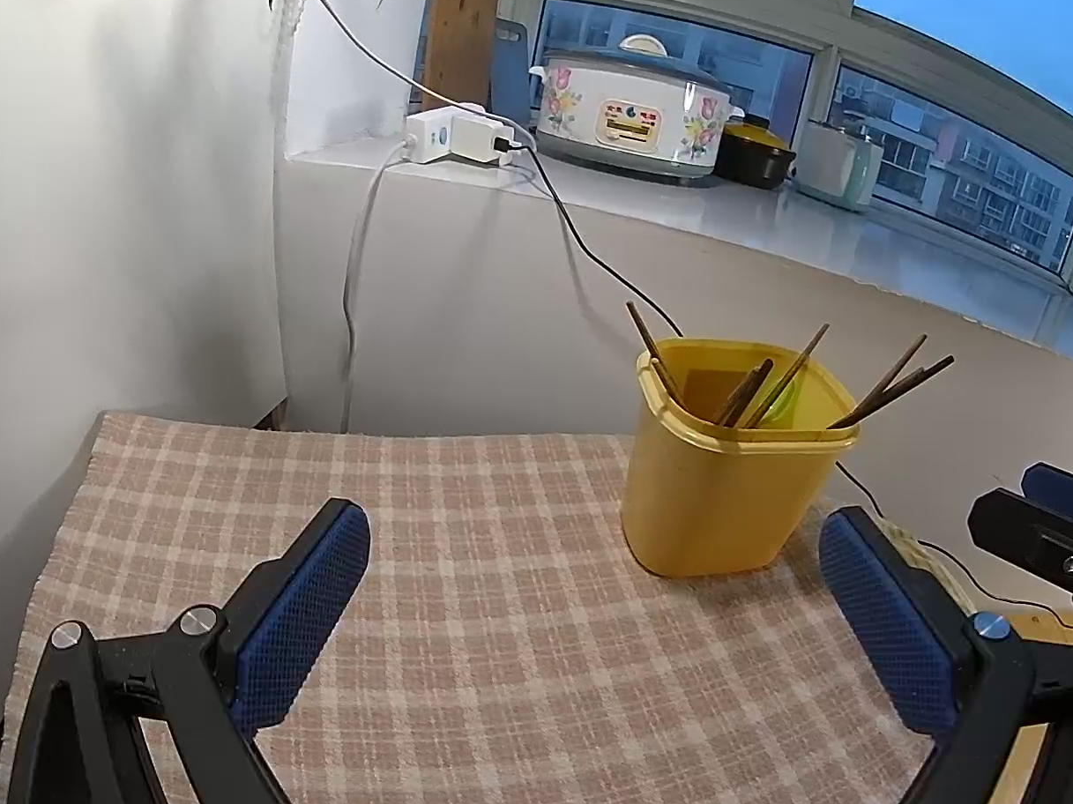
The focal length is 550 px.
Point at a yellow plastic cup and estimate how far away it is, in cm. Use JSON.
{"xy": [722, 485], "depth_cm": 30.7}
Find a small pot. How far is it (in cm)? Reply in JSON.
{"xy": [753, 152], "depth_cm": 84.8}
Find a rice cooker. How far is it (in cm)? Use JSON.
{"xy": [631, 117], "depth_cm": 61.8}
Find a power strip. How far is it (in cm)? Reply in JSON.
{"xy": [455, 136], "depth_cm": 55.3}
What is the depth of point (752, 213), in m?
0.631
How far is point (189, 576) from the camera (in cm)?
25.9
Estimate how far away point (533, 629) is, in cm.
30.8
